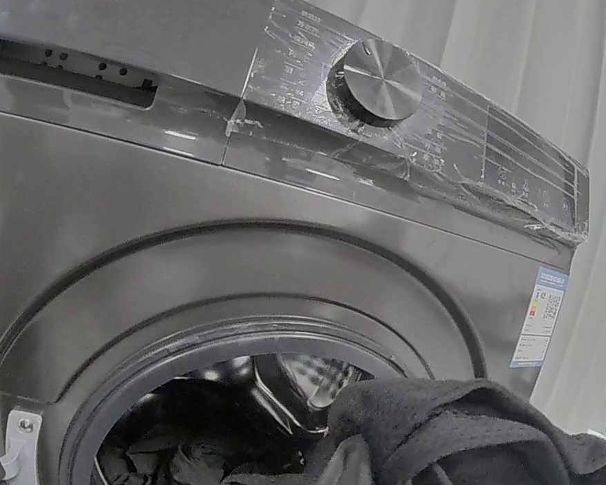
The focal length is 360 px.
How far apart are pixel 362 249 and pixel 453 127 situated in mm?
122

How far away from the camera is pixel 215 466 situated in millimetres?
439

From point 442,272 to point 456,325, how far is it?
0.06 metres

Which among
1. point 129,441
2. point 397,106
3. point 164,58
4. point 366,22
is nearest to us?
point 164,58

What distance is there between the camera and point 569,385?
1039mm

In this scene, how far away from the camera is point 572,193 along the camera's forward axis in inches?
12.42

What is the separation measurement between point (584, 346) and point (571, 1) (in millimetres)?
1231

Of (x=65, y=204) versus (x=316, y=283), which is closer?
(x=65, y=204)

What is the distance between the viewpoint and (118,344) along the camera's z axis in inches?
8.69

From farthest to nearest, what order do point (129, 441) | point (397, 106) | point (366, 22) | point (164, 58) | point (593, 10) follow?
point (593, 10), point (366, 22), point (129, 441), point (397, 106), point (164, 58)

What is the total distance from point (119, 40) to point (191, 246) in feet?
0.42

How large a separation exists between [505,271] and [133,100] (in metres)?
0.33

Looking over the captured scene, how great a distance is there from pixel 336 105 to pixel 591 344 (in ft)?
4.67

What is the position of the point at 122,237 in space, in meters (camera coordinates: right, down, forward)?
(-0.109, -0.003, 0.208)

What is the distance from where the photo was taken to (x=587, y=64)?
83.9 cm

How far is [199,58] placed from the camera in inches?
7.64

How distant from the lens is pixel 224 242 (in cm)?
23.0

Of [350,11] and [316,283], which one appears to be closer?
[316,283]

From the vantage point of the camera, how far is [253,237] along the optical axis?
0.23 meters

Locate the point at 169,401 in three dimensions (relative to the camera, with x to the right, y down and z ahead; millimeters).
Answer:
(-220, 249, 535)

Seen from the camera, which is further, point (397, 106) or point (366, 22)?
point (366, 22)

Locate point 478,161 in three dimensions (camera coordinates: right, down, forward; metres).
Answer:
(0.141, -0.068, 0.264)

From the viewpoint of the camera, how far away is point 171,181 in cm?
20.9
